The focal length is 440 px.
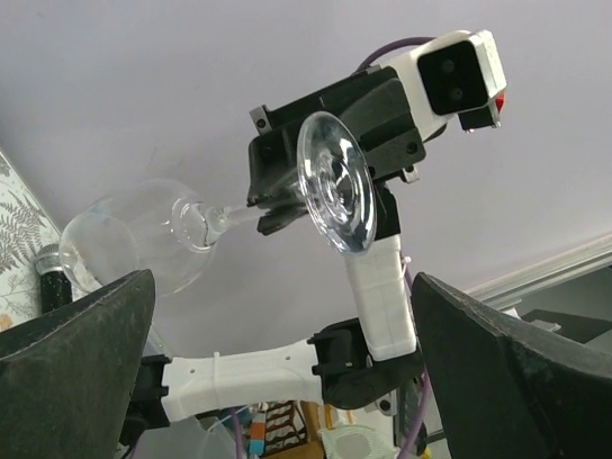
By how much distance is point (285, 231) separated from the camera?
2.534ft

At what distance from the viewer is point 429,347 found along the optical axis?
0.134 m

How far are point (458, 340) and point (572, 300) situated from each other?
158.84 inches

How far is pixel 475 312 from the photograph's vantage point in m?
0.106

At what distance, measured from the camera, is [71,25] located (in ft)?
2.050

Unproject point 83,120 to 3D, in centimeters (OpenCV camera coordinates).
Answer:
(-35.0, -17.1, 67.7)

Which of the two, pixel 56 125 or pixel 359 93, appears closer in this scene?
pixel 359 93

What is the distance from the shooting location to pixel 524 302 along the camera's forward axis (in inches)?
39.54

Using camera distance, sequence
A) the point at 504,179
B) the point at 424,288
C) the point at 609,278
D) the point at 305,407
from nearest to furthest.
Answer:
the point at 424,288, the point at 504,179, the point at 305,407, the point at 609,278

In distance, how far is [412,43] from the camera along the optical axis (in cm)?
61.7

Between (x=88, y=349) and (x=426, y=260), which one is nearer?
(x=88, y=349)

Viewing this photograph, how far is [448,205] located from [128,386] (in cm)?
72.5

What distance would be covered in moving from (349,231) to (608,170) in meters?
0.771

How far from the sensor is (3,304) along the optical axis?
538 millimetres

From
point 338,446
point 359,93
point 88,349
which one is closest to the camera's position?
point 88,349

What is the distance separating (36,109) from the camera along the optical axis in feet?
2.181

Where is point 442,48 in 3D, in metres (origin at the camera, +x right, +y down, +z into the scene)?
(0.082, -0.109, 0.268)

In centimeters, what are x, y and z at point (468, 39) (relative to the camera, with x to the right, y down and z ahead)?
(9.4, -11.0, 25.8)

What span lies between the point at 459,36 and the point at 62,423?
274 millimetres

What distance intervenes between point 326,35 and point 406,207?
1.032 ft

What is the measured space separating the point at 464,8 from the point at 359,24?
0.483 ft

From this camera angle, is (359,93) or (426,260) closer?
(359,93)

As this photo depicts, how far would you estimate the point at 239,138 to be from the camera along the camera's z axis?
0.696 meters
